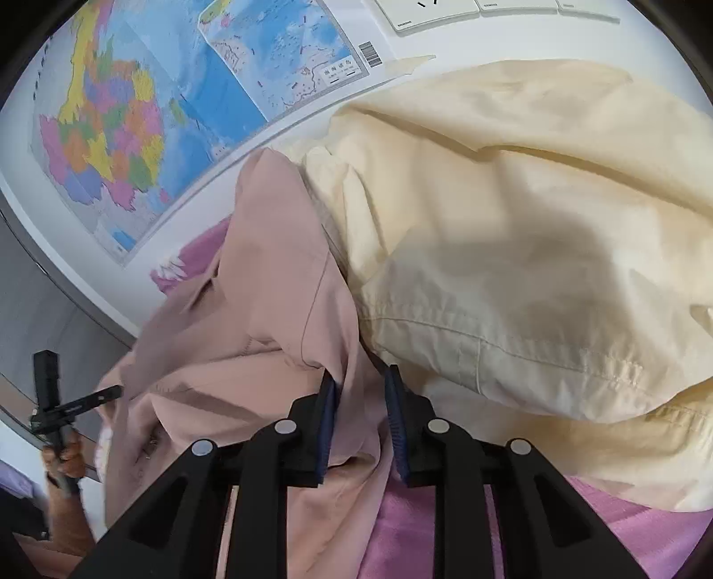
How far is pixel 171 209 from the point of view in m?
0.395

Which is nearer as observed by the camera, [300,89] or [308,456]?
[308,456]

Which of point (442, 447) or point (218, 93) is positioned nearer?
point (442, 447)

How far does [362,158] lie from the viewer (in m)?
0.153

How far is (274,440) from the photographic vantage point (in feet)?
0.211

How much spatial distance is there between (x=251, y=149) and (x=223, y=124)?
55mm

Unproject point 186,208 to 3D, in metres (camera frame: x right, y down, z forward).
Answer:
(-0.305, -0.174, 0.391)

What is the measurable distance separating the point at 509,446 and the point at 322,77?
32.2 centimetres

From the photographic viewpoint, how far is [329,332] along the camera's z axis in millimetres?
112

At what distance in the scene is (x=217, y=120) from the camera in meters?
0.254

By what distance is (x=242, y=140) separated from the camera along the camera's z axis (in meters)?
0.280

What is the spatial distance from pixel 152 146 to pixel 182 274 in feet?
1.067

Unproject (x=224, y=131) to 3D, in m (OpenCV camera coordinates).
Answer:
(-0.173, -0.226, 0.269)

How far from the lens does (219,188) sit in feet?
1.151

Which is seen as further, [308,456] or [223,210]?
[223,210]

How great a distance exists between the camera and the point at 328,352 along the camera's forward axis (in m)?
0.109

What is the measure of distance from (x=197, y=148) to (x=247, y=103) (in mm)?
112

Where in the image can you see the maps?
[134,134]

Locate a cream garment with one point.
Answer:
(513, 245)
